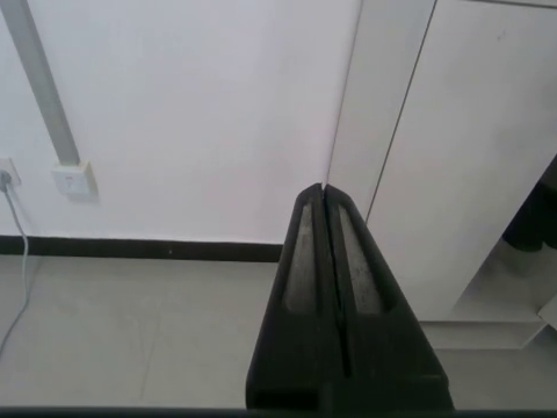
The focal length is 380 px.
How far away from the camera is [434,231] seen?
513 mm

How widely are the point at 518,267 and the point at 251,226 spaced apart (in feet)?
1.810

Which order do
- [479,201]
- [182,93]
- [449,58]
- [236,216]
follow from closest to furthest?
[449,58] → [479,201] → [182,93] → [236,216]

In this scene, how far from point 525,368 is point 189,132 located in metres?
0.798

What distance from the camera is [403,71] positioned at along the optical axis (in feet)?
1.187

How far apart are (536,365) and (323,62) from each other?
0.734 metres

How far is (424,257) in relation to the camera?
54.8 cm

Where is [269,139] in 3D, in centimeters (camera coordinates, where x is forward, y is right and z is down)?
(66.2, -1.5, -12.1)

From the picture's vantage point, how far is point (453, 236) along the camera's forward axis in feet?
1.711

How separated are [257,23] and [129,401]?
0.625 meters

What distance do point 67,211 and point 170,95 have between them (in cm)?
32.2

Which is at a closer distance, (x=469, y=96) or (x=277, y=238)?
(x=469, y=96)

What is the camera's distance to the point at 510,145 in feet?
1.402

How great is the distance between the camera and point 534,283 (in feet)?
2.306

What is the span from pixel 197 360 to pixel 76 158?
0.415 meters

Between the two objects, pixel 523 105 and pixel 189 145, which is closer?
pixel 523 105

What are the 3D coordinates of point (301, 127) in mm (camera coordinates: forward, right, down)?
(649, 39, -141)

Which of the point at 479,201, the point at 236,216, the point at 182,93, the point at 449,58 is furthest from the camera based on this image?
the point at 236,216

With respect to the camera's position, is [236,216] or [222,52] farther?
[236,216]

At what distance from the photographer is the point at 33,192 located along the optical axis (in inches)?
27.84

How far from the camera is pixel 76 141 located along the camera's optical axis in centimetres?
65.0

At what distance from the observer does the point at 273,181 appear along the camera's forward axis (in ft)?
2.346

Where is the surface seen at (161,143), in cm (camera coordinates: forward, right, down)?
(65.9, -20.0, -11.3)
